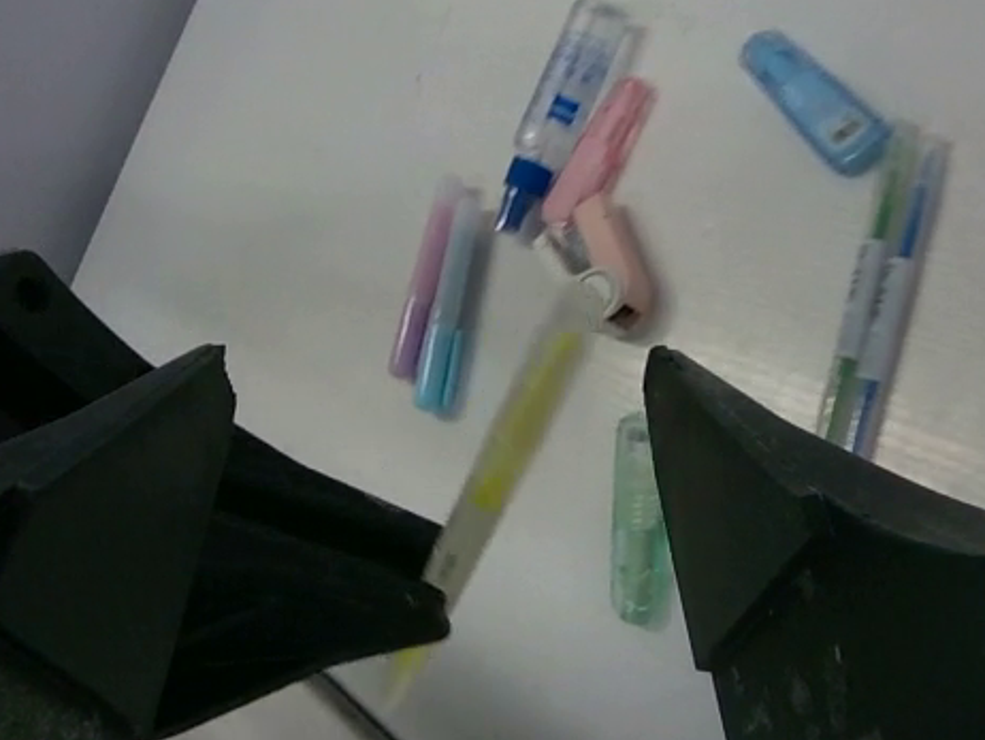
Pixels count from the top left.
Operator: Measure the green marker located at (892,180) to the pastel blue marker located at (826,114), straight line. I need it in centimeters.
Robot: 3.8
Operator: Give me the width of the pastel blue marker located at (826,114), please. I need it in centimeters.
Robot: 2.5
